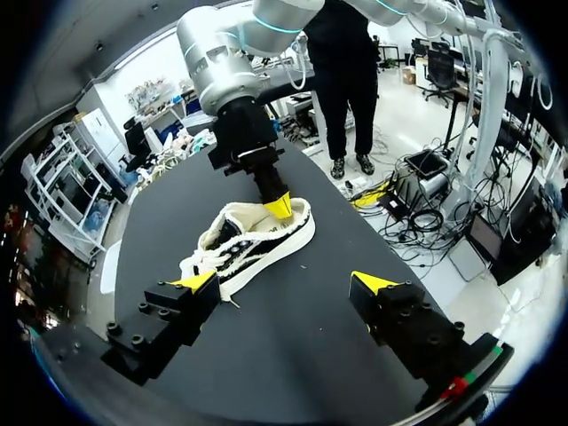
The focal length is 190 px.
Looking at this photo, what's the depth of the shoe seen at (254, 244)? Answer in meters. That's 0.252 meters.
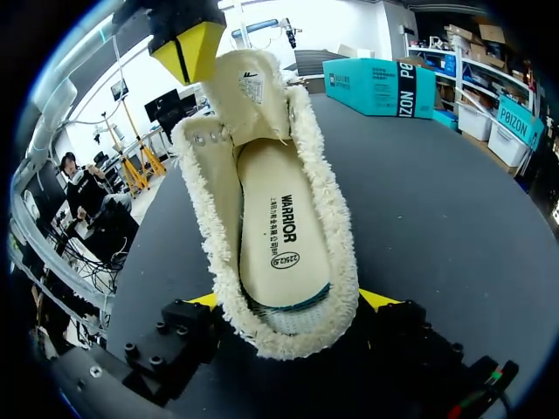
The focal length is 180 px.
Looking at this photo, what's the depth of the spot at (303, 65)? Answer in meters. That's 2.009 meters.
